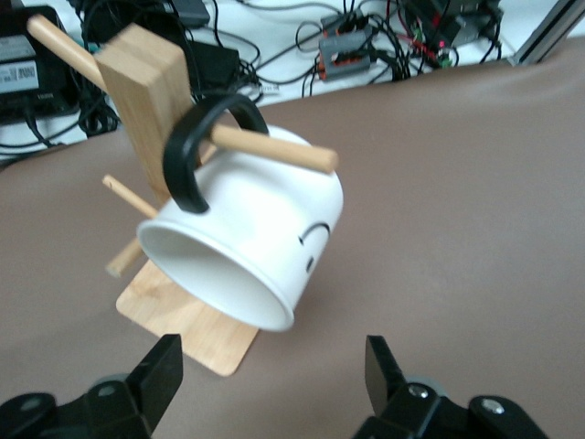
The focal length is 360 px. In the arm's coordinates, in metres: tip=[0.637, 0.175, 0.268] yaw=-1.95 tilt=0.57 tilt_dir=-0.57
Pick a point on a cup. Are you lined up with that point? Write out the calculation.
Cup: at (244, 228)
Going straight down, the gripper lands at: (260, 384)
Error right in the picture ≈ -0.015 m
Error up in the picture ≈ 0.053 m
Picture right, in the arm's axes = (cos(yaw), sin(yaw)) = (cos(-1.95), sin(-1.95)) = (-0.370, -0.929)
Picture up, in the arm's axes = (-sin(yaw), cos(yaw)) = (0.929, -0.370)
Move = error right × picture right + error up × picture up = -0.015 × (-0.370, -0.929) + 0.053 × (0.929, -0.370) = (0.055, -0.006) m
Goal = tip + move = (0.637, 0.175) + (0.055, -0.006) = (0.692, 0.169) m
Length of the move = √(0.055² + (-0.006)²) = 0.055 m
Lined up (within 0.02 m)? 0.055 ≥ 0.02, so no
